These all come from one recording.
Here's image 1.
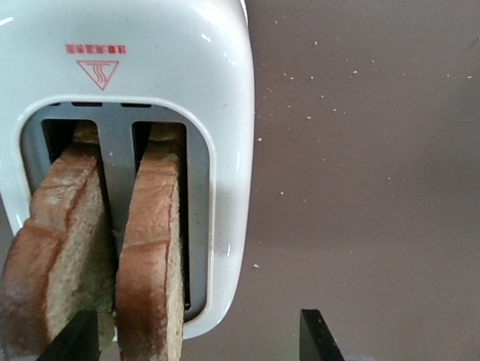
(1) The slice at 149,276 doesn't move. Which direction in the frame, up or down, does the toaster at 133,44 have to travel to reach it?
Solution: down
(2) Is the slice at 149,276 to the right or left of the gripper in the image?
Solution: left
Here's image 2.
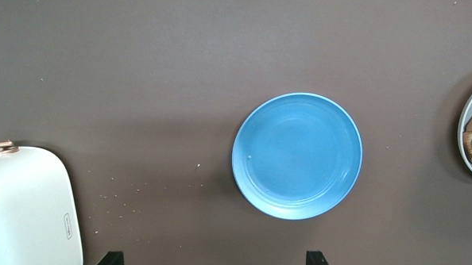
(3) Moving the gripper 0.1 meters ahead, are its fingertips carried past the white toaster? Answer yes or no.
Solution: no
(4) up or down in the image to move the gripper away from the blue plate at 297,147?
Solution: down
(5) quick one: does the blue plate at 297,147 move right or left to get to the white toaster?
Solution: left
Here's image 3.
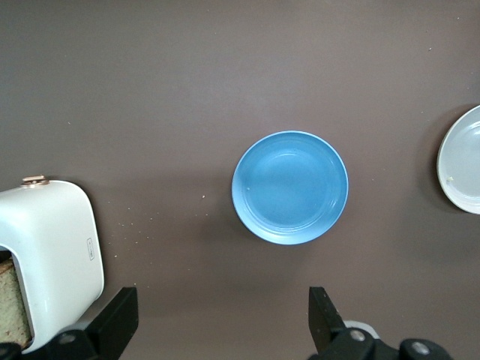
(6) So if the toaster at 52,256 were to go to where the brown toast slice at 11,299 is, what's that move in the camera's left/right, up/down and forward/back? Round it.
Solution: left by 0.03 meters, then down by 0.05 meters, then back by 0.03 meters
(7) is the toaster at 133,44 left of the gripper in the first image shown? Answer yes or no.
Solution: yes
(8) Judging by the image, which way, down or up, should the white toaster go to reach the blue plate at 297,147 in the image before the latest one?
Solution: up
